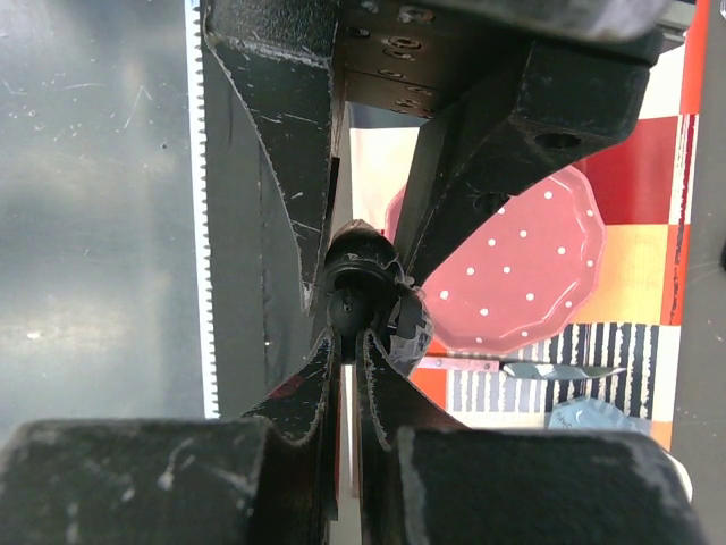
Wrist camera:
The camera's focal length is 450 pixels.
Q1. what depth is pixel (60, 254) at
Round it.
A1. It's about 45 cm away.

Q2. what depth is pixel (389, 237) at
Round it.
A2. It's about 40 cm away.

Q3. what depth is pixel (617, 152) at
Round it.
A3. It's about 39 cm away.

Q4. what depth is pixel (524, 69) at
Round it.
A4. It's about 7 cm away.

